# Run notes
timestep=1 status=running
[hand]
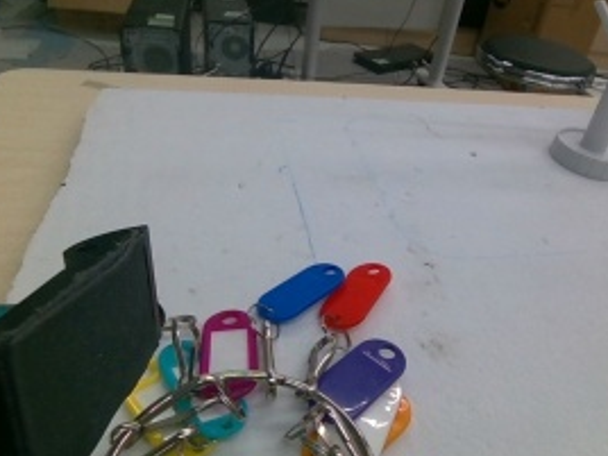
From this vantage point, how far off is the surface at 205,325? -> Its depth is about 20.8cm.
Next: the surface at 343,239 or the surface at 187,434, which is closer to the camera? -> The surface at 187,434 is nearer the lens.
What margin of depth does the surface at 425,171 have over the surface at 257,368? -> The surface at 425,171 sits 14.7cm further back.
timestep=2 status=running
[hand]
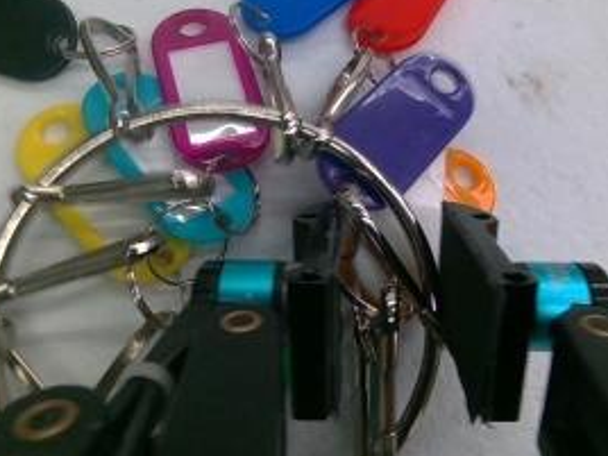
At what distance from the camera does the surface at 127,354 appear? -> Looks like 10.2cm.
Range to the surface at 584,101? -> 13.3cm.
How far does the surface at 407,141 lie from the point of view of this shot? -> Maybe 11.3cm.
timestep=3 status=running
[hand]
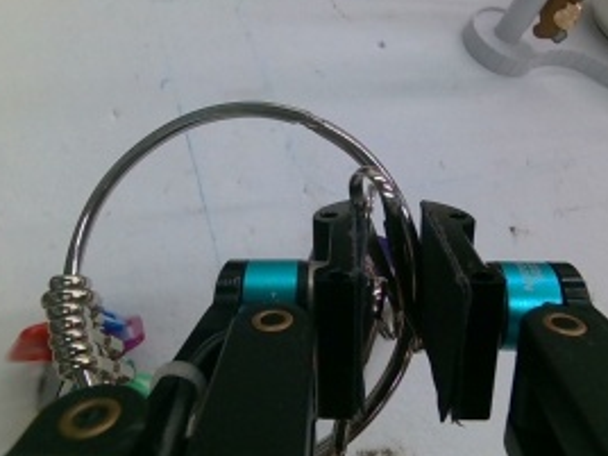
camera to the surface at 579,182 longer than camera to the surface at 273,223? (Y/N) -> Y
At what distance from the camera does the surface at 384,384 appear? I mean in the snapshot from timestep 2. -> Depth: 9.7cm.
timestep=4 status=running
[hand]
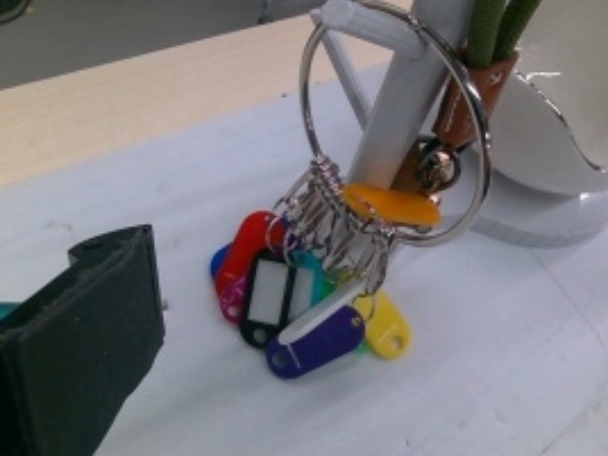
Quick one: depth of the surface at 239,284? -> It's about 22.9cm away.
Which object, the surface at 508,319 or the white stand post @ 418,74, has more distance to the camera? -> The surface at 508,319 lies farther out.
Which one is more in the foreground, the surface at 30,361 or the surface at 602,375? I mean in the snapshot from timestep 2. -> It's the surface at 602,375.
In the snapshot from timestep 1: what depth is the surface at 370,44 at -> The depth is 233.0cm.
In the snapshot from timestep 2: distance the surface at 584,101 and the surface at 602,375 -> Close to 10.3cm.
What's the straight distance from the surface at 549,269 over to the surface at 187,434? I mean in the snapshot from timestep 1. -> My estimate is 20.7cm.
